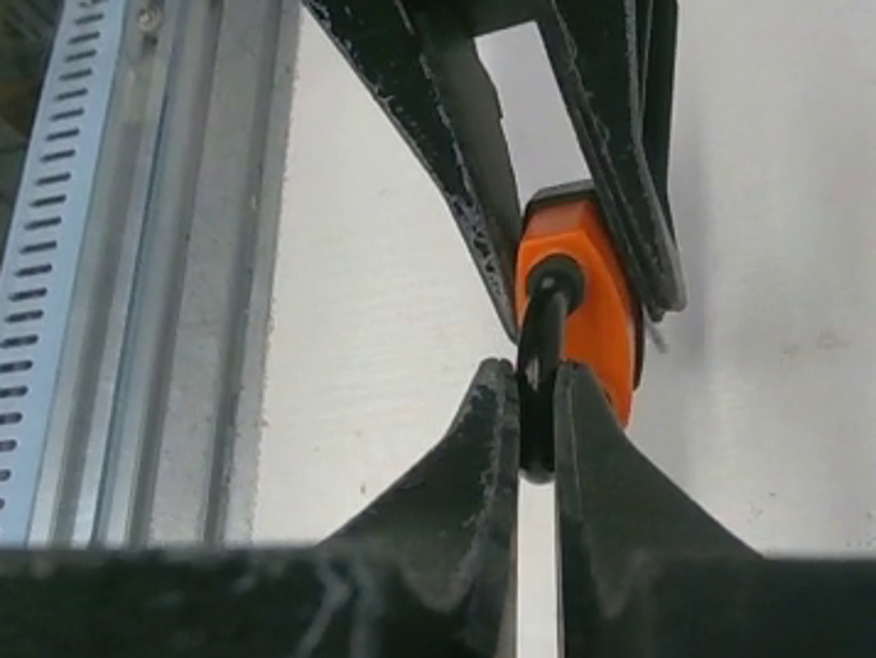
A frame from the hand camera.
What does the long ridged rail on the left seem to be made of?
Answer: Metal
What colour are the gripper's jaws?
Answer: Black
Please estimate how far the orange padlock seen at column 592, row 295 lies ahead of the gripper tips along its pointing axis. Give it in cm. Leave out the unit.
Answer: 2.8
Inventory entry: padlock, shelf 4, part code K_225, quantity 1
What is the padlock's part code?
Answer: K_225
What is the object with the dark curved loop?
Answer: A padlock
